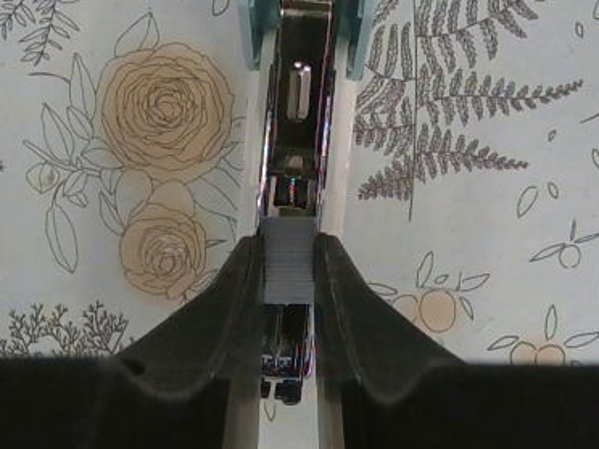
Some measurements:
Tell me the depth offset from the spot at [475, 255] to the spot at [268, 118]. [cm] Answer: -3.6 cm
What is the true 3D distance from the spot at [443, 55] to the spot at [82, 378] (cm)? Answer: 16.3 cm
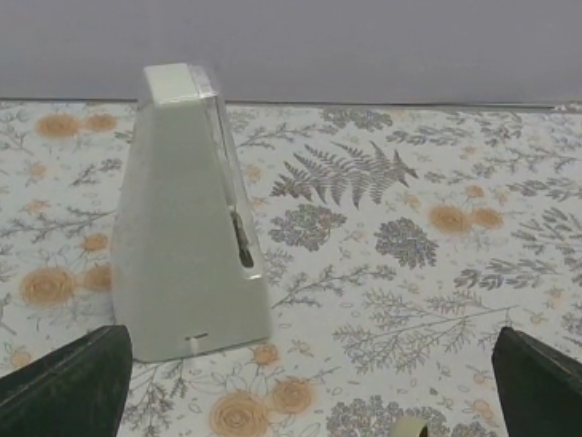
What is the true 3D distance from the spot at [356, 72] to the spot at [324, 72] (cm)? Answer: 3.7 cm
